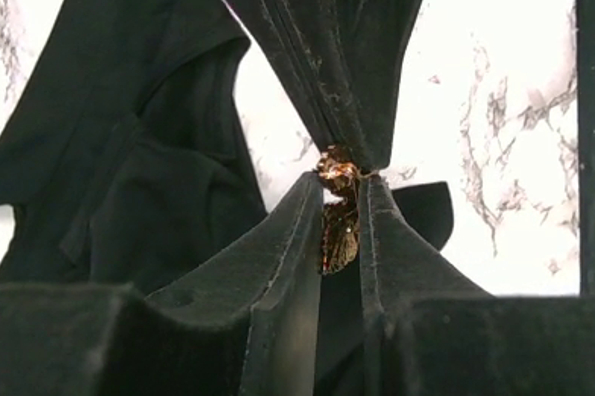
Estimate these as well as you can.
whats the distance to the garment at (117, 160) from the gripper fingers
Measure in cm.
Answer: 20.5
